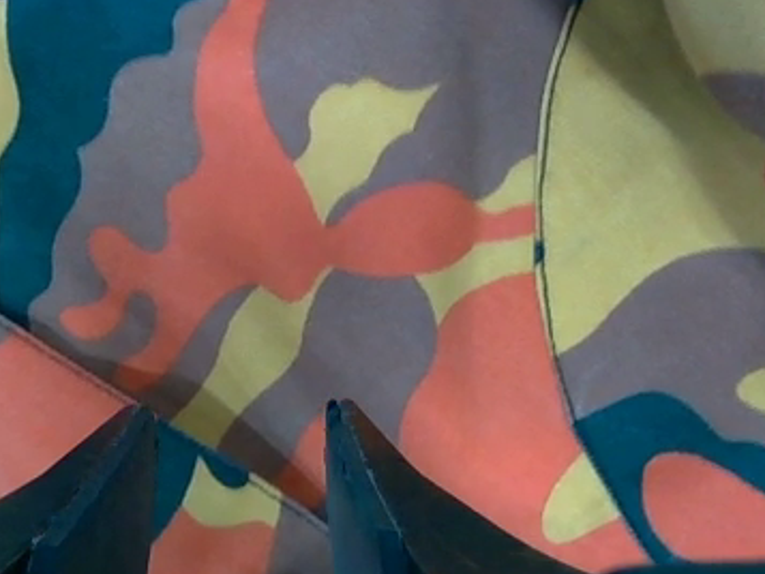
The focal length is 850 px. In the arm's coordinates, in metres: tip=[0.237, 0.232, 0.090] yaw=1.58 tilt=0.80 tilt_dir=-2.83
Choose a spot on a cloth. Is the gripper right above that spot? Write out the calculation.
Cloth: pixel (288, 114)
Going straight down, the gripper lands at: (322, 364)
Error right in the picture ≈ -0.007 m
Error up in the picture ≈ 0.059 m
Picture right, in the arm's axes = (cos(yaw), sin(yaw)) = (cos(1.58), sin(1.58)) = (-0.009, 1.000)
Picture up, in the arm's axes = (-sin(yaw), cos(yaw)) = (-1.000, -0.009)
Move = error right × picture right + error up × picture up = -0.007 × (-0.009, 1.000) + 0.059 × (-1.000, -0.009) = (-0.059, -0.008) m
New position = tip + move = (0.237, 0.232) + (-0.059, -0.008) = (0.178, 0.224) m
Distance to move = √((-0.059)² + (-0.008)²) = 0.060 m
Lined up (within 0.02 m)? 0.060 ≥ 0.02, so no
